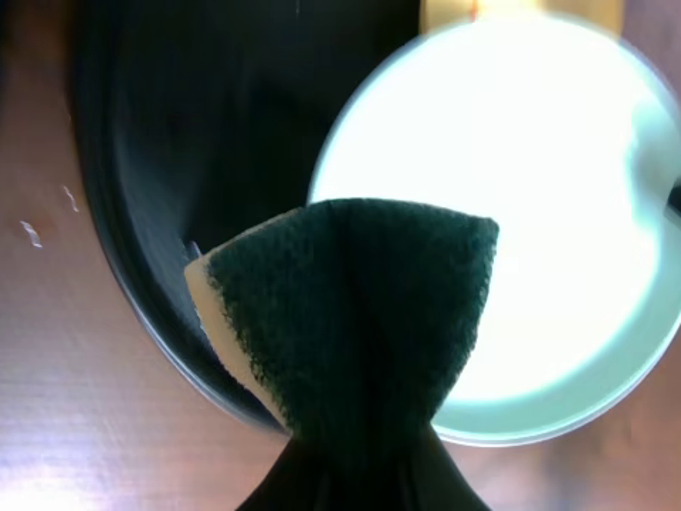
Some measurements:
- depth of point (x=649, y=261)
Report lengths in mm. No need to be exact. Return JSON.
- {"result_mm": 216}
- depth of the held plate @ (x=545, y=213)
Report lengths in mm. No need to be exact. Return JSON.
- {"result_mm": 214}
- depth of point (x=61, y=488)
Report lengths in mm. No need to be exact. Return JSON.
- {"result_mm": 204}
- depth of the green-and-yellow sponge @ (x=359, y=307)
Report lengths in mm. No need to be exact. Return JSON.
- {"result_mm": 75}
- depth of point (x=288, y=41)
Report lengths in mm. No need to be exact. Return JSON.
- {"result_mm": 240}
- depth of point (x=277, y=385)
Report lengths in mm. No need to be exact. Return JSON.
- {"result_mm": 72}
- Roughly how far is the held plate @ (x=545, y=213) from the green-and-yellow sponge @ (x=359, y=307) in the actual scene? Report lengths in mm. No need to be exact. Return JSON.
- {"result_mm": 170}
